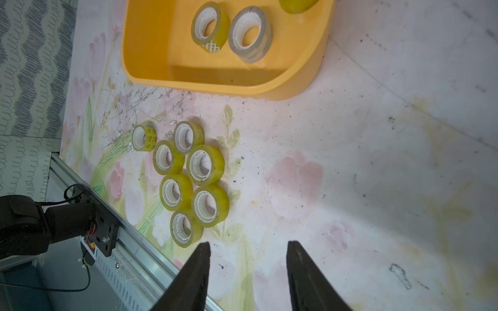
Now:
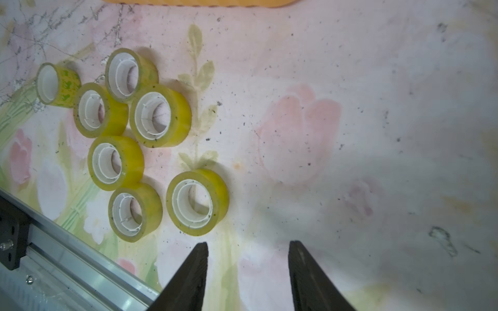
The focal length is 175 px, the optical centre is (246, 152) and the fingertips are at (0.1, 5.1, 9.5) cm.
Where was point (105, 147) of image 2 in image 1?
[170, 181]
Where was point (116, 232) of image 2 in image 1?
[174, 239]
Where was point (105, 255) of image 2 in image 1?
[164, 255]
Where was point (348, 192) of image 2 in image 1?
[329, 229]
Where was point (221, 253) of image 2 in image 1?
[241, 263]
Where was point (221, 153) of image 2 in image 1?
[243, 191]
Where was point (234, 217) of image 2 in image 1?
[251, 238]
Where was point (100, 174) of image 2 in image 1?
[166, 199]
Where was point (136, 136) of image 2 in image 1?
[189, 175]
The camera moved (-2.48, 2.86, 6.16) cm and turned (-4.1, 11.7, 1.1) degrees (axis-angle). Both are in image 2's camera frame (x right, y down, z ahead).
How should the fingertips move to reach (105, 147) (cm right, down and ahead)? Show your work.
In image 1: (170, 181)
Lens distortion: small, but non-square pixels can throw off triangulation
Depth ≈ 16.1 cm
Right of the camera = (x - centre x) · depth / focal length = (105 - 246) · 16.1 / 175 = -13.0 cm
Down from the camera = (y - centre y) · depth / focal length = (147 - 152) · 16.1 / 175 = -0.5 cm
From the fingertips = (right, down, depth) - fingertips = (-13.0, -0.5, 16.1) - (0.1, 5.1, 9.5) = (-13.1, -5.6, 6.6) cm
If I closed now, would that point be between the fingertips? no
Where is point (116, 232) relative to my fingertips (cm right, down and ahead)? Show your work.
In image 1: (174, 239)
Lens distortion: small
Without the rotation = (174, 239) rotated by (4.1, -11.7, -1.1) degrees = (133, 234)
Parallax in x = 133 - 116 = 17 px
Pixels from centre = 133 - 246 = -113 px
Depth = (focal length · move right - pixels from centre · move ahead) / parallax = (175 · (-2.48) - (-113) · 6.16) / 17 = (-434 - (-696.08)) / 17 = 262.08 / 17 = 15.4 cm
Right of the camera ≈ -11.4 cm
Down from the camera ≈ 6.5 cm
From the fingertips = (right, down, depth) - fingertips = (-11.4, 6.5, 15.4) - (0.1, 5.1, 9.5) = (-11.5, 1.4, 5.9) cm
If I closed now, would that point be between the fingertips? no
